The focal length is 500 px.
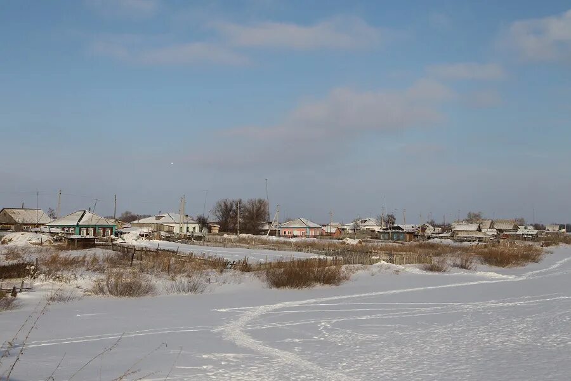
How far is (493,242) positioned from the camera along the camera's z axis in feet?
228

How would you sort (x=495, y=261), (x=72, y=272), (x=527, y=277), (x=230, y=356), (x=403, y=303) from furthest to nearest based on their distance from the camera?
(x=495, y=261)
(x=527, y=277)
(x=72, y=272)
(x=403, y=303)
(x=230, y=356)

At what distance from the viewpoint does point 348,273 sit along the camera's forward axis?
25.8m

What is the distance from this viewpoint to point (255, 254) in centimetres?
4391

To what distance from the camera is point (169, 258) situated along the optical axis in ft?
87.7

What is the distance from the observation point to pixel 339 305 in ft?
55.5

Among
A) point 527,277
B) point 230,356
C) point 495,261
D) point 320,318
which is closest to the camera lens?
point 230,356

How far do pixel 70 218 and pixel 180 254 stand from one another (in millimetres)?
36037

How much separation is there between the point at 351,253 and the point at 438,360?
84.3 feet

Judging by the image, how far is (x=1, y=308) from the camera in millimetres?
14062

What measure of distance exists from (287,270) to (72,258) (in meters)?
14.3

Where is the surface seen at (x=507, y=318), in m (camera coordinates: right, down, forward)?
(6.18, 3.56, 14.02)

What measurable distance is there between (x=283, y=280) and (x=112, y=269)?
865 cm

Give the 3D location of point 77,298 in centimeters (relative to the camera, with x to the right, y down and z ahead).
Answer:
(-700, 365, 1695)

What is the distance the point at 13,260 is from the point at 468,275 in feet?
87.0

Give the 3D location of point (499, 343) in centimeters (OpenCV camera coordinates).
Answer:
(454, 324, 1067)

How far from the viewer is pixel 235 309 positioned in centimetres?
1580

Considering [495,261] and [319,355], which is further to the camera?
[495,261]

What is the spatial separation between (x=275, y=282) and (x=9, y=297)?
34.0 feet

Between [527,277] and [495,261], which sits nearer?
[527,277]

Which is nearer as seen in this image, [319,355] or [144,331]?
[319,355]

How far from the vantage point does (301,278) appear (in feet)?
72.4

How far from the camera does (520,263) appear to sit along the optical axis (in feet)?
132
